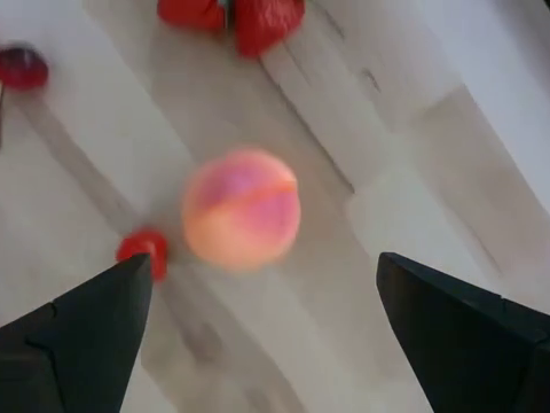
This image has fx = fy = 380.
- If a robot that mixes up left and right were told to grab the one on the right in this view, which of the pink-orange peach or the red cherry at (146, 241) would it grab?
- The red cherry
- Which is horizontally closer to the image's left edge, the pink-orange peach or the red cherry at (146, 241)?
- The red cherry
